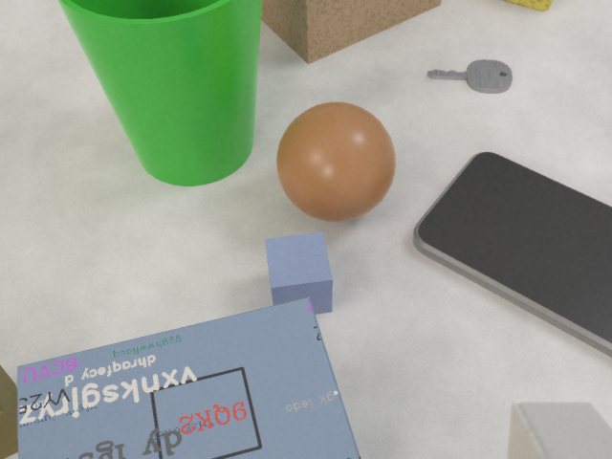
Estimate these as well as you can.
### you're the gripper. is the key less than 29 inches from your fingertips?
yes

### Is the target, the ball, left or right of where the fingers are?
right

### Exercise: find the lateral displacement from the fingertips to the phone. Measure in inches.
right by 5.2 inches

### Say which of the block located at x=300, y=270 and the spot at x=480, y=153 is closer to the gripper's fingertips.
the block located at x=300, y=270

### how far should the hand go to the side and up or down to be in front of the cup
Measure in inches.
left by 1.9 inches / up by 1.1 inches

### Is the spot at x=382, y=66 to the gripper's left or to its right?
right

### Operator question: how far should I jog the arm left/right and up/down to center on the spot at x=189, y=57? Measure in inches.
left by 1.6 inches / up by 1.5 inches

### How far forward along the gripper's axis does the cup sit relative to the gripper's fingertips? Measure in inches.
about 8.8 inches

